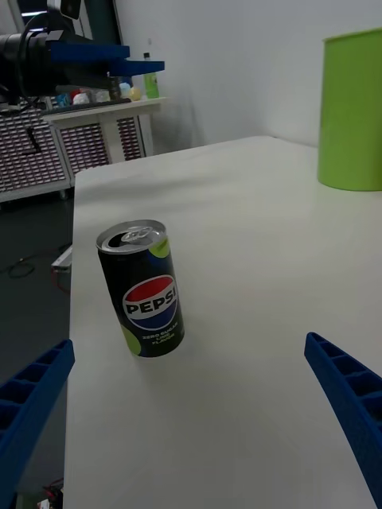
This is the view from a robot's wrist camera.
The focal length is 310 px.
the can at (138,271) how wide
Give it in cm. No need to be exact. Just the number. 5
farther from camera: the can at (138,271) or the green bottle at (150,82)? green bottle
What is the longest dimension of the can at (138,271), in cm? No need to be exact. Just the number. 11
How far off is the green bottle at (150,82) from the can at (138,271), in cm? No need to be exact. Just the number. 163
